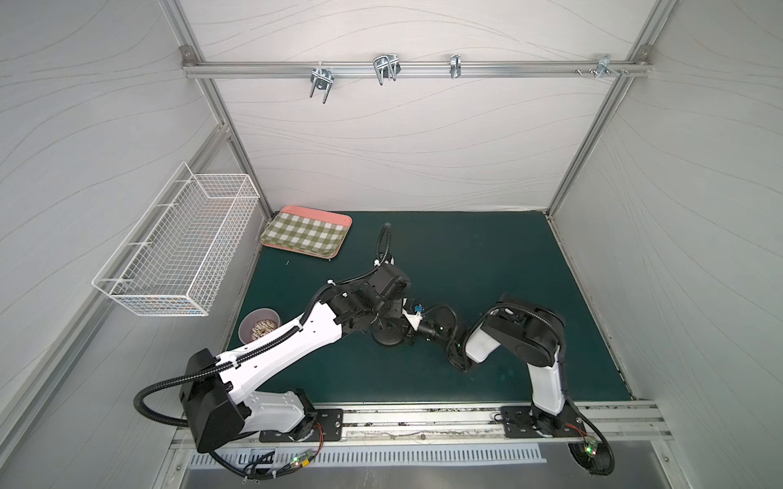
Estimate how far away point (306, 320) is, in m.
0.483
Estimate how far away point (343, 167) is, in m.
1.100
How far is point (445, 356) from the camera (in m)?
0.748
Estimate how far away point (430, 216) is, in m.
1.233
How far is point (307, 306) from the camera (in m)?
0.497
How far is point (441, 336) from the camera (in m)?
0.736
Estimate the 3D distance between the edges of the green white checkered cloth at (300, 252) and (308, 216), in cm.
15.7
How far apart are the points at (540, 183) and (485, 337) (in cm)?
83.3
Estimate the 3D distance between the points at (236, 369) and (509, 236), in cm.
102.8
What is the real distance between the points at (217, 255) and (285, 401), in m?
0.336
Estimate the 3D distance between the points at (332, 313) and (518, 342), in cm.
32.5
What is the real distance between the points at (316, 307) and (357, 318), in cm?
7.2
